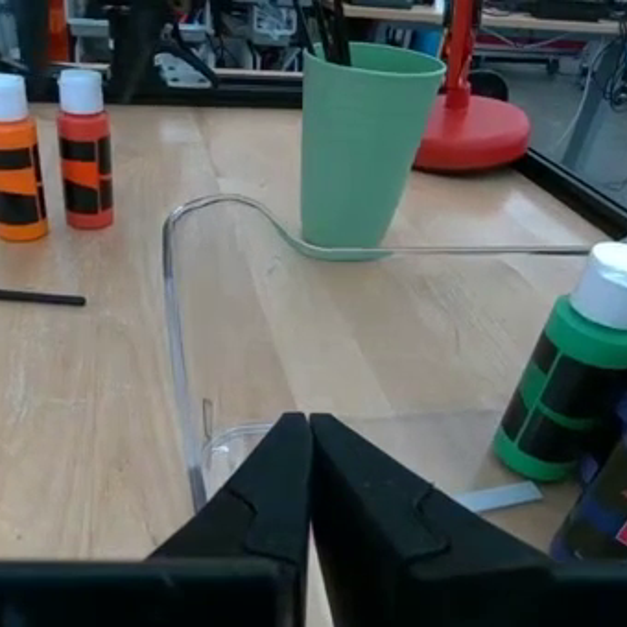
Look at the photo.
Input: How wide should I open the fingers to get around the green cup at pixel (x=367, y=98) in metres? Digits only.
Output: 0.071
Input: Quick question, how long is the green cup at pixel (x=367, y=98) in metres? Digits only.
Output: 0.129
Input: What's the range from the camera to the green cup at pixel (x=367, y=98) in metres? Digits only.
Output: 0.340
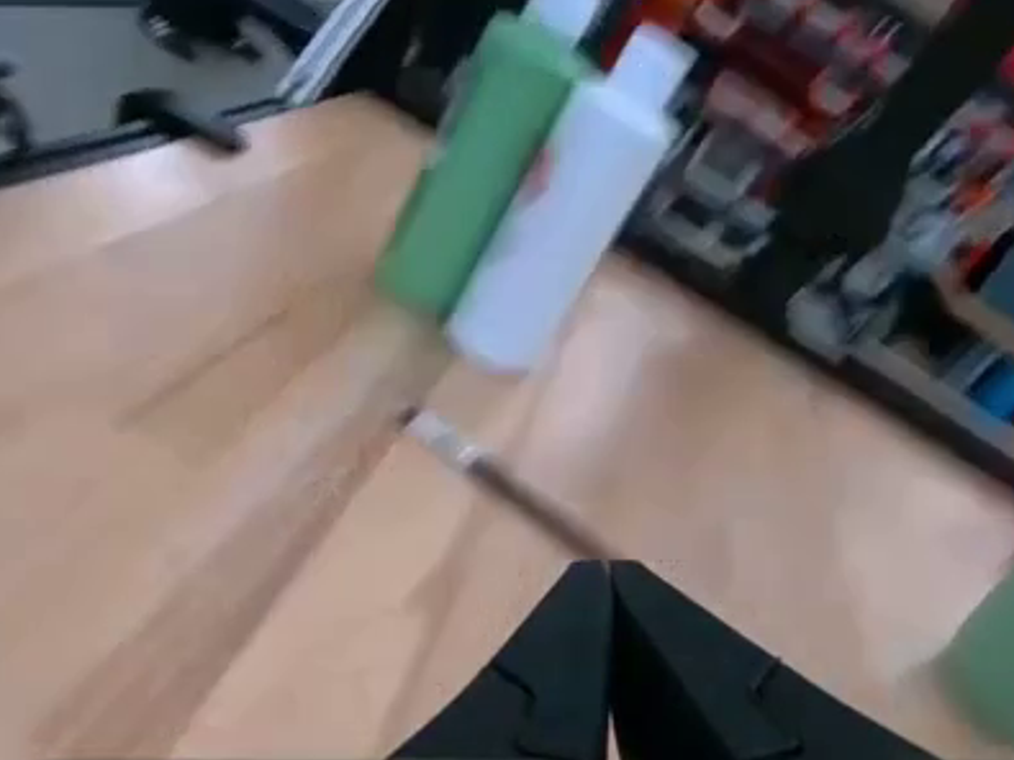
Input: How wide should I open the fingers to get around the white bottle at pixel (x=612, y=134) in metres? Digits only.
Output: 0.045
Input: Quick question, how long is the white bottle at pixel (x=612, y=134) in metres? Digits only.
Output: 0.165
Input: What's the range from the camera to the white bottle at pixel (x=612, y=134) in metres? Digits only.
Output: 0.343
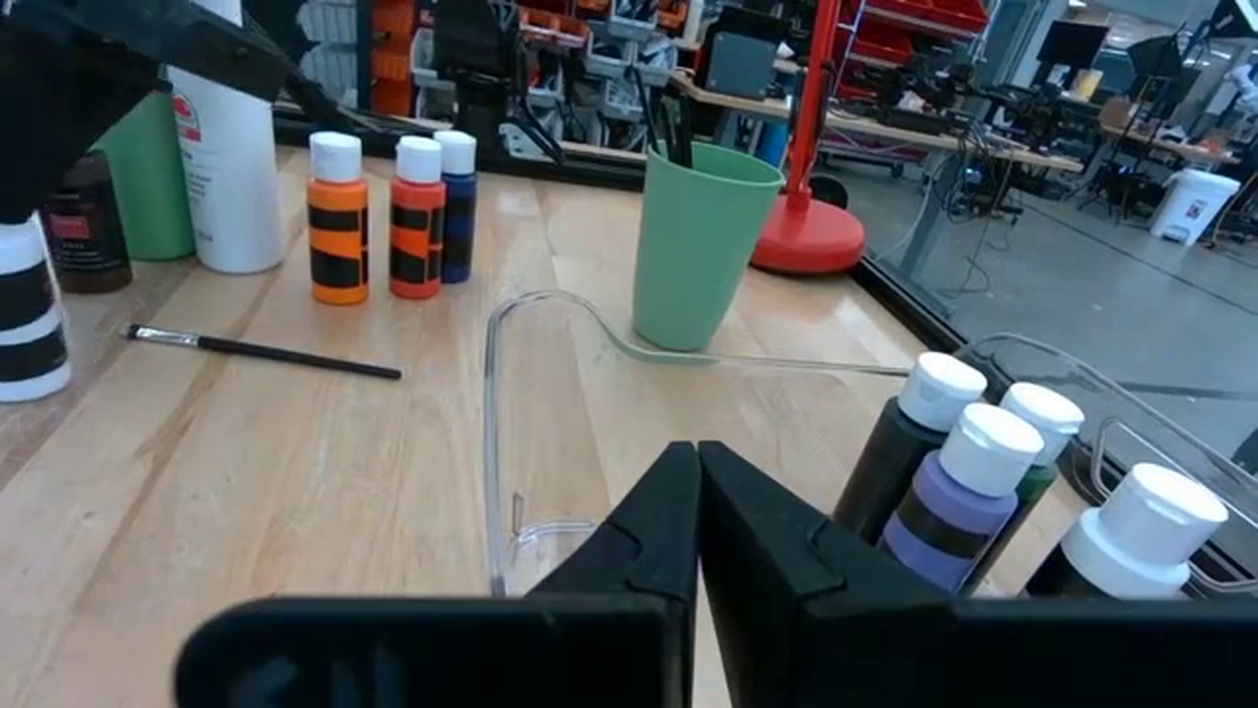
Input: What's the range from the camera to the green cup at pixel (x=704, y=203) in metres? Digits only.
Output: 0.370
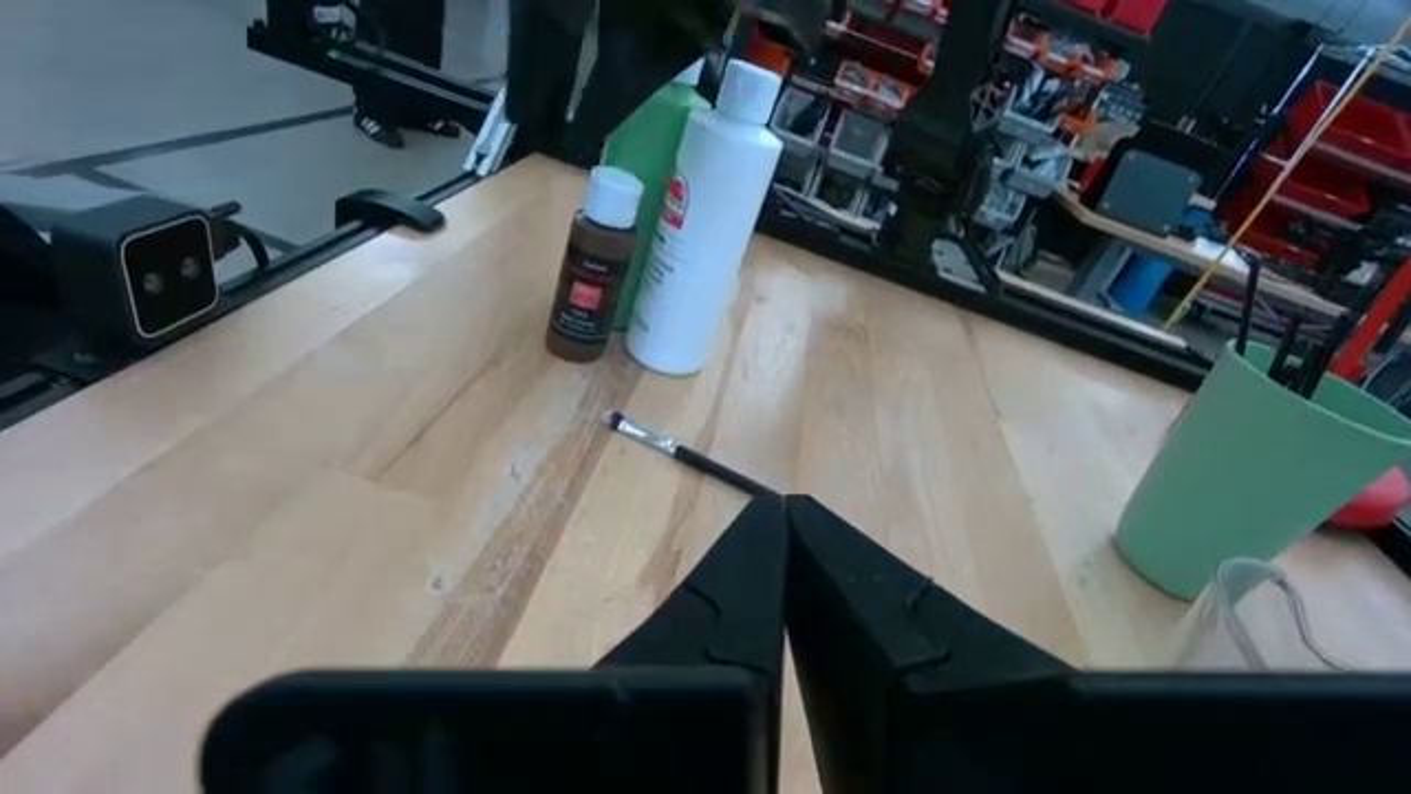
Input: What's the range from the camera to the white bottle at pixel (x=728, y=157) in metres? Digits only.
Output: 0.348
